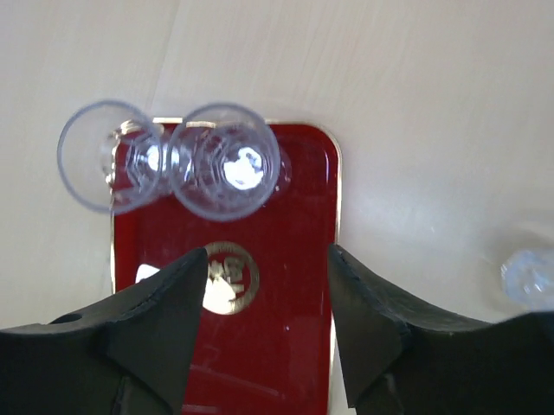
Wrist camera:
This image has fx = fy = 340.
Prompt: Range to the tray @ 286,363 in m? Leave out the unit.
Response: 0.265

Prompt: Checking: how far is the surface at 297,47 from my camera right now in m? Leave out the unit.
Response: 0.248

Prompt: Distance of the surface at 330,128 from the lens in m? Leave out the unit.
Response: 0.251

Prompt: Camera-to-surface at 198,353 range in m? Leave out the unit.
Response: 0.270

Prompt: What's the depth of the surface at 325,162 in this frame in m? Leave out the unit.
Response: 0.248

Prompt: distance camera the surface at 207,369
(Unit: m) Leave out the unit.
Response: 0.271

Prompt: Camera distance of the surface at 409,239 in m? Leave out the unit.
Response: 0.253

